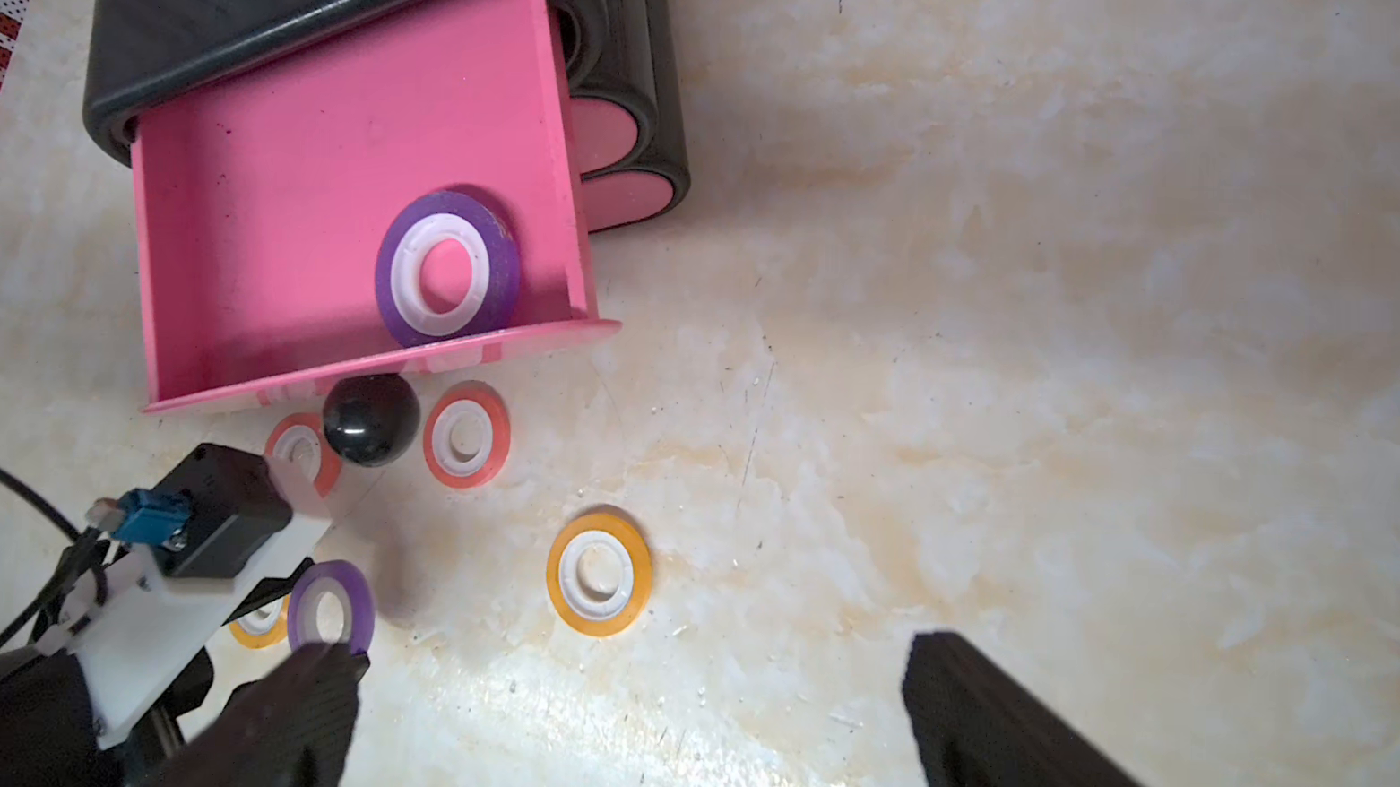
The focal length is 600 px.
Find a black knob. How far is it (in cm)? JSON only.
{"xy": [368, 405], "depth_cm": 20.0}
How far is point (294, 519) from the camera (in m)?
0.215
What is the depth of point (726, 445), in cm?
30.2
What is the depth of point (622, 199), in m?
0.306
